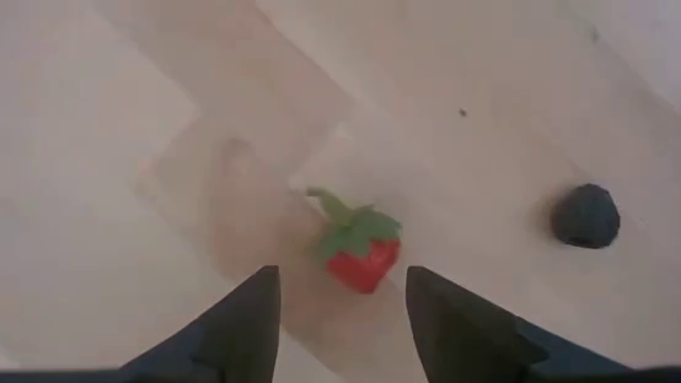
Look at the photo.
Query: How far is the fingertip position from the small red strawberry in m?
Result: about 0.041 m
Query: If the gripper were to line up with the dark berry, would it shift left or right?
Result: right
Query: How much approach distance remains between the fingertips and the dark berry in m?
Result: about 0.060 m
